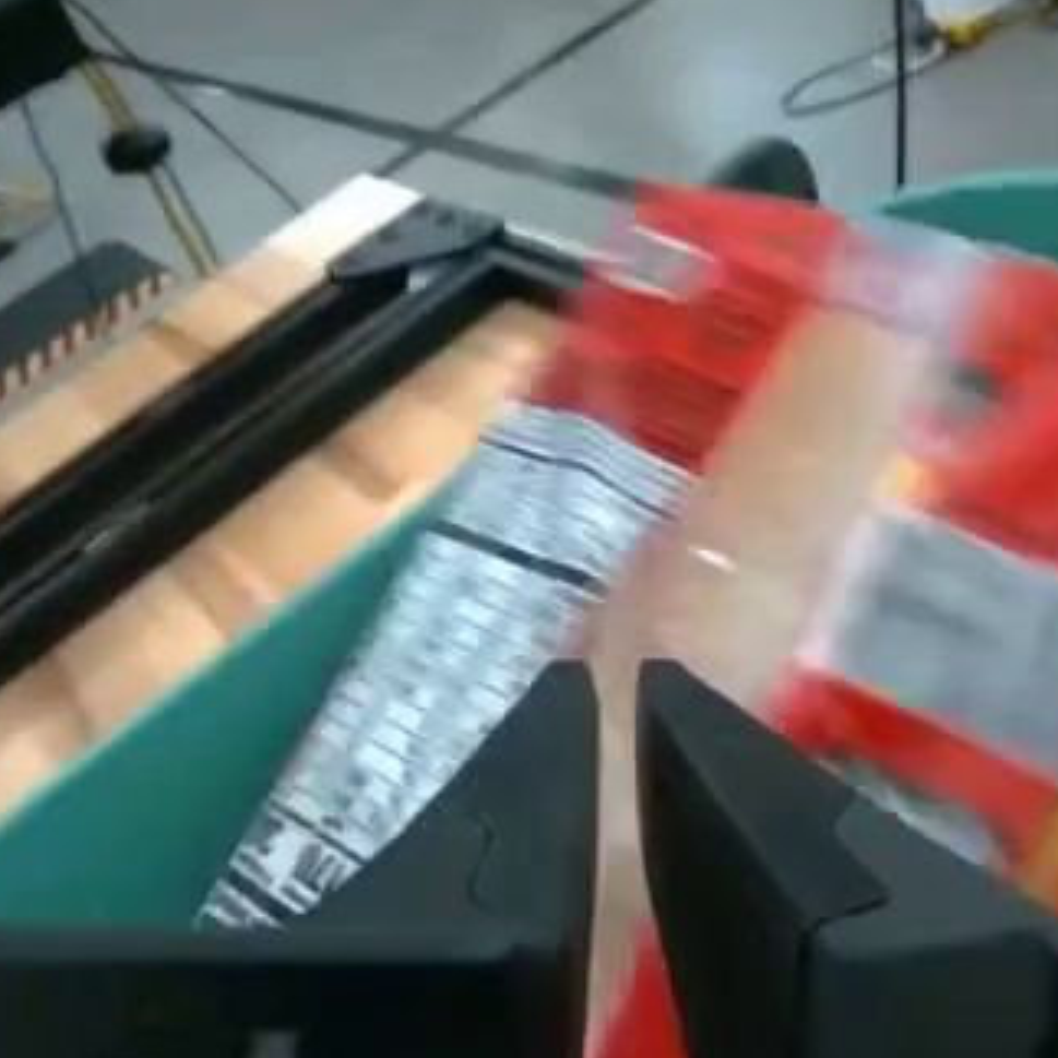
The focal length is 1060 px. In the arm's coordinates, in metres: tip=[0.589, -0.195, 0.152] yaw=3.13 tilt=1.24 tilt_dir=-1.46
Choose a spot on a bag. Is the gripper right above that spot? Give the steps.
Bag: at (974, 578)
Going straight down, the gripper lands: below the image
Error right in the image ≈ 0.041 m
Error up in the image ≈ 0.025 m
Image right, in the arm's axes = (cos(yaw), sin(yaw)) = (cos(3.13), sin(3.13)) = (-1.000, 0.012)
Image up, in the arm's axes = (-sin(yaw), cos(yaw)) = (-0.012, -1.000)
Move = error right * image right + error up * image up = 0.041 * (-1.000, 0.012) + 0.025 * (-0.012, -1.000) = (-0.041, -0.025) m
Target = tip + move = (0.589, -0.195) + (-0.041, -0.025) = (0.548, -0.220) m
Distance to move = sqrt((-0.041)^2 + (-0.025)^2) = 0.048 m
Lined up (within 0.02 m)? 0.048 >= 0.02, so no
